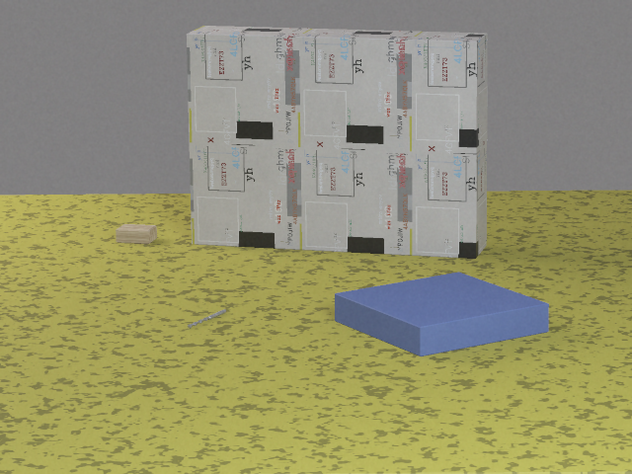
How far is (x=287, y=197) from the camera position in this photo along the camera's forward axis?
218.9 cm

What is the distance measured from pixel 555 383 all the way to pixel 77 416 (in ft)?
1.191

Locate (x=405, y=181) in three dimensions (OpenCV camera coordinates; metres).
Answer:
(0.083, -0.052, 2.155)

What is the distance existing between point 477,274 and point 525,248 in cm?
10.8

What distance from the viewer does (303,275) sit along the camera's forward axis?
2.106 meters

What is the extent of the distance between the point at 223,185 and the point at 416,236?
0.190 meters

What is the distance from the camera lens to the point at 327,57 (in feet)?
7.046

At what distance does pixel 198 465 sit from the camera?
1599 millimetres

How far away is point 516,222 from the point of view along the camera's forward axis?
229.7cm

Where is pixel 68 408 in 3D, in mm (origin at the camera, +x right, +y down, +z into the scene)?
(-183, 127, 1728)

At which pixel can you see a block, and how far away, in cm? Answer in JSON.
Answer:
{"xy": [136, 234], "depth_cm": 222.7}

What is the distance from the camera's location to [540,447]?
1.626m

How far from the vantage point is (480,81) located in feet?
7.000

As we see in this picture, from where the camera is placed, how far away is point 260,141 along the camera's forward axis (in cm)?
218.3

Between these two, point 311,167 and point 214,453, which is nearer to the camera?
point 214,453

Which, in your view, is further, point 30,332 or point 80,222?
point 80,222

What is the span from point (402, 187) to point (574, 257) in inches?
6.76

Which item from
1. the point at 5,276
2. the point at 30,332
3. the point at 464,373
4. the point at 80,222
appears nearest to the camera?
the point at 464,373
